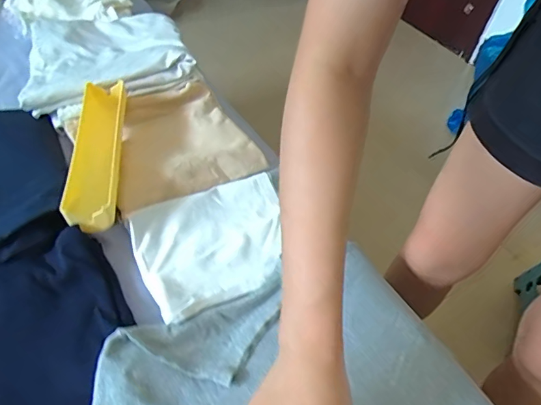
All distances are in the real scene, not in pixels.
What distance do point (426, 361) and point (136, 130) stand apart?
521mm

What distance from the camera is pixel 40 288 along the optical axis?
0.464 meters

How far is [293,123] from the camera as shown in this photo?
32.5 cm

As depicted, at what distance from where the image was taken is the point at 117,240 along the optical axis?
539mm

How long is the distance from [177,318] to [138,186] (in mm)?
195

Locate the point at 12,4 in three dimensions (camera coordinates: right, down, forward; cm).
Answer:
(-49.0, -37.5, 80.7)

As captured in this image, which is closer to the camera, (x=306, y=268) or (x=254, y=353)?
(x=306, y=268)

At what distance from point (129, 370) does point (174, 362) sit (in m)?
0.044

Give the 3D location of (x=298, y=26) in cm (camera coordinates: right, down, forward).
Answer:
(13.9, -87.9, 216.2)

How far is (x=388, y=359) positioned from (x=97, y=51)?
658 mm

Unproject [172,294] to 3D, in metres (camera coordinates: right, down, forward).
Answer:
(-0.107, 0.101, 0.466)

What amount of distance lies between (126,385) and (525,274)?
99.4 cm

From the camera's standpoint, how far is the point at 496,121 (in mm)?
462

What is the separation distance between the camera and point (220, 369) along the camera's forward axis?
44.0cm

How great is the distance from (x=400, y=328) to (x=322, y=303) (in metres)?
0.227

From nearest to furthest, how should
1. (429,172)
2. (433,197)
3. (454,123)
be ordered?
(433,197)
(454,123)
(429,172)

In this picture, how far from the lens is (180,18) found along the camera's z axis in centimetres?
184.4

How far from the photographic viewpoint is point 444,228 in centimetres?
55.6

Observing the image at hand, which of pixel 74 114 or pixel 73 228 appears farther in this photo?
pixel 74 114

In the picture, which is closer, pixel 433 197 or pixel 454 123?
pixel 433 197

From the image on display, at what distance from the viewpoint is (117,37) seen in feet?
2.484

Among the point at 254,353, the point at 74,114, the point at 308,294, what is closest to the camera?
the point at 308,294

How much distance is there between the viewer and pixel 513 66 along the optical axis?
0.449 m
